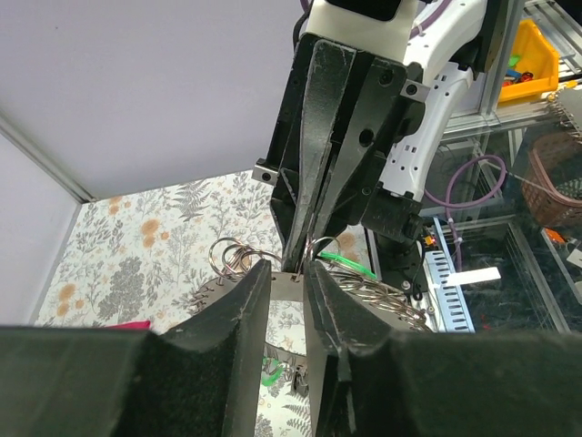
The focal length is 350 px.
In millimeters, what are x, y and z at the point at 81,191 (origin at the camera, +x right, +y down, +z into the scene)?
(-568, -85, 939)

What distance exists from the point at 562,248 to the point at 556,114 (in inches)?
12.42

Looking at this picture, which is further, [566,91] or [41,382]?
[566,91]

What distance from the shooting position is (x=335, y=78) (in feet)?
0.598

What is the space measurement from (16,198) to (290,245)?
871 millimetres

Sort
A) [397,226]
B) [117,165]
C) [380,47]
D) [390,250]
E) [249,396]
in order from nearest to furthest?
[249,396]
[380,47]
[397,226]
[390,250]
[117,165]

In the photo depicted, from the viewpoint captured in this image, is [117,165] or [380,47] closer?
[380,47]

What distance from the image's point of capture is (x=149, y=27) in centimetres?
63.2

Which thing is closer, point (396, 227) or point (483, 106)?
point (396, 227)

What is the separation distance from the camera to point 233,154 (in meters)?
0.878

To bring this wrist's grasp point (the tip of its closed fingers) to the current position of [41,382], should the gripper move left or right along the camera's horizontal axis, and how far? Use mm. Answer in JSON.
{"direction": "left", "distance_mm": 18}

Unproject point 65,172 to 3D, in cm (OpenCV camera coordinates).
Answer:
(-58.3, -12.9, 89.3)

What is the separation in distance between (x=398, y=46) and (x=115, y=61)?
0.663 m

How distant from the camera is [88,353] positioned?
0.105 ft

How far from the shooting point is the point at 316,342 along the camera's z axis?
0.085 meters

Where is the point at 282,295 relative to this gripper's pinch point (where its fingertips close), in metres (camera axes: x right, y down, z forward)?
(-0.001, 0.016, 0.019)

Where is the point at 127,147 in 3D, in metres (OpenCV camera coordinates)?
(-0.396, -0.182, 0.842)

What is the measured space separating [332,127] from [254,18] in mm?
554

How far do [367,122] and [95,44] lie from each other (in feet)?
2.226

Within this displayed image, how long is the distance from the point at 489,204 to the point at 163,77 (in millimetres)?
676

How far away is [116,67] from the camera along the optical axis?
68.7 cm

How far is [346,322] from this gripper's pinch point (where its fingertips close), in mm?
69

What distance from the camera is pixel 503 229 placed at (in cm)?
61.0

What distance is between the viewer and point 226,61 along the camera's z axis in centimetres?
68.9

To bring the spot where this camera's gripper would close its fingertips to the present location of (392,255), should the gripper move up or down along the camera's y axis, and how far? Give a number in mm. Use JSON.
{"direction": "down", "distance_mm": 37}

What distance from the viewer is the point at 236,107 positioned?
2.536ft

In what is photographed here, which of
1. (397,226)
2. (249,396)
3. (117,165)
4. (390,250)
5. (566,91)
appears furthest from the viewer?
(117,165)
